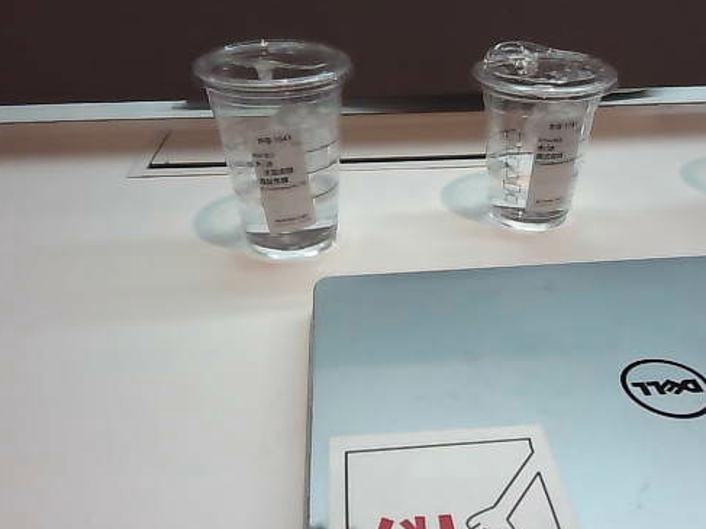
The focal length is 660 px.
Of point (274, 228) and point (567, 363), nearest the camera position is point (567, 363).
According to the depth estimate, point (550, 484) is 0.248 m from the camera.
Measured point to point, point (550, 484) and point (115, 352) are 0.239 m apart.
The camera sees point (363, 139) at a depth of 0.643 m.
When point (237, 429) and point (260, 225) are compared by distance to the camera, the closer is point (237, 429).
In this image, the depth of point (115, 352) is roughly 0.366 m.
